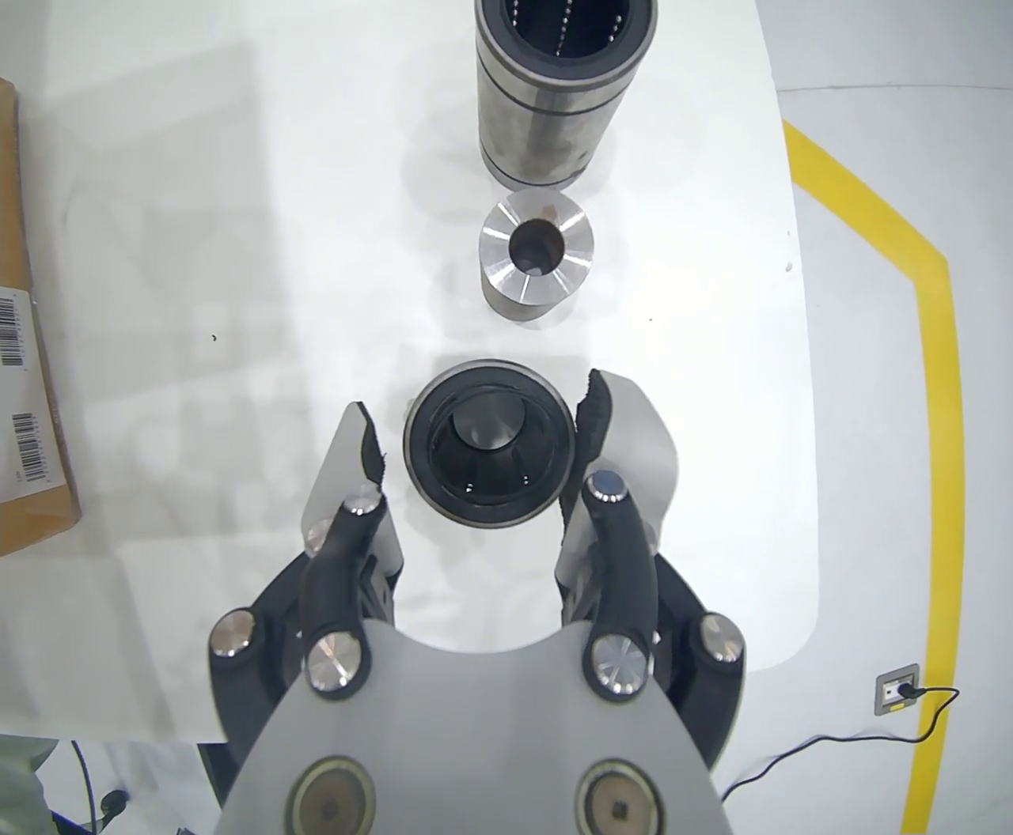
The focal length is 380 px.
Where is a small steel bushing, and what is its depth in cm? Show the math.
Location: (535, 264)
Opposite edges: (479, 254), (593, 254)
Size in pixels = 593 - 479 = 114 px
Actual size ≈ 3.7 cm
Depth = focal length · actual size / size in pixels = 380 · 3.7 / 114 = 12.3 cm
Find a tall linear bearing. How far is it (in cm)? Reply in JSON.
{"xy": [561, 87], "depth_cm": 9.7}
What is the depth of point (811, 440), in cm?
17.6
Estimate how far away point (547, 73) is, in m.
0.10
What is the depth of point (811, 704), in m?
0.78
